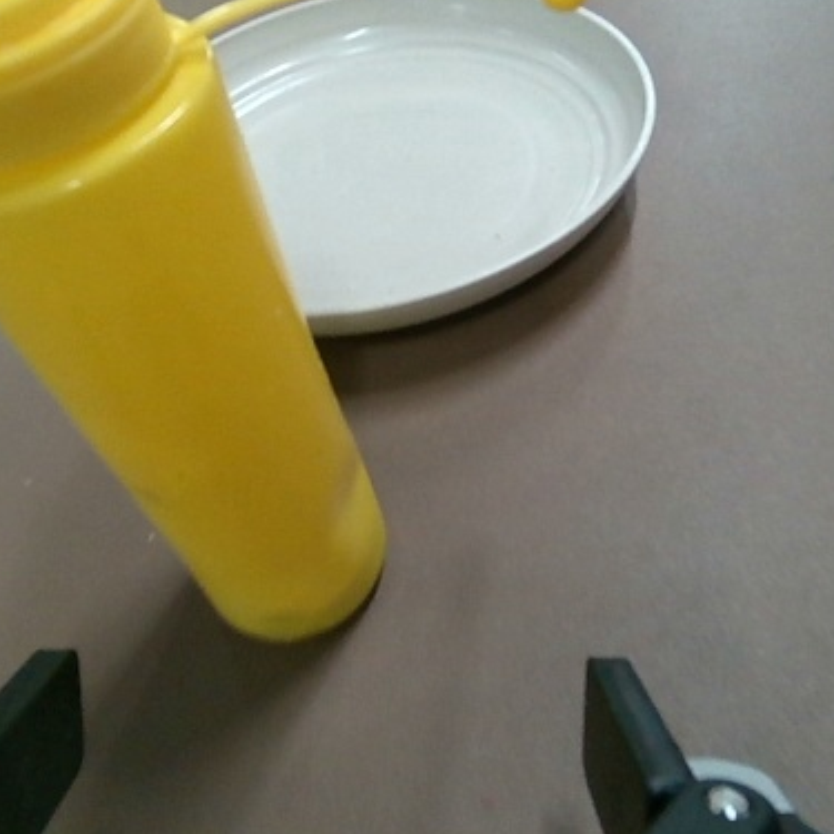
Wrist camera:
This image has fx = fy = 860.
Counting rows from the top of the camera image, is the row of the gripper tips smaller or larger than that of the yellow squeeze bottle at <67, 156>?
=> larger
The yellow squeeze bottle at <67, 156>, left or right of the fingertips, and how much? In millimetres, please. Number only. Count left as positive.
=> 30
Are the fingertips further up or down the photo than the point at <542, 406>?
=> down
